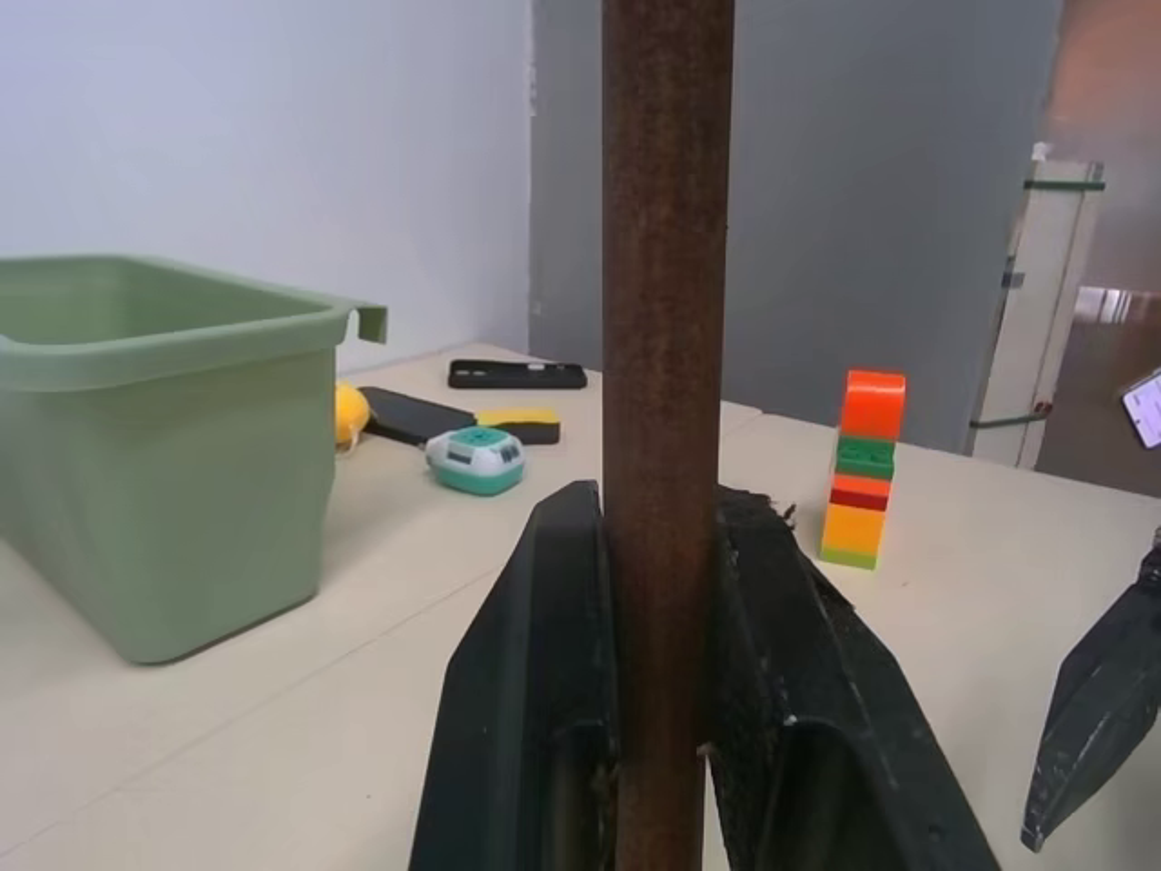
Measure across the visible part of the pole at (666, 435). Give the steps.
Real size ≈ 1.1 cm
Endpoints: (604, 435), (717, 435)
Apparent size = 717 - 604 = 113 px
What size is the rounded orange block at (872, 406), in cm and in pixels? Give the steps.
Real size ≈ 3.6 cm
Endpoints: (869, 438), (877, 373)
Apparent size = sqrt((877 - 869)^2 + (438 - 373)^2) = 65 px
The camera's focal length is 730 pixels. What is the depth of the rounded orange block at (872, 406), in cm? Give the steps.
Distance = focal length * real size / apparent size = 730 * 3.6 / 65 = 40.4 cm
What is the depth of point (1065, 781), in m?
0.13
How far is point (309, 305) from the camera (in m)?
0.34
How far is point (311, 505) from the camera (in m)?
0.34
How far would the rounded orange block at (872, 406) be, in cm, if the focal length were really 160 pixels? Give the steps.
Distance = focal length * real size / apparent size = 160 * 3.6 / 65 = 8.9 cm
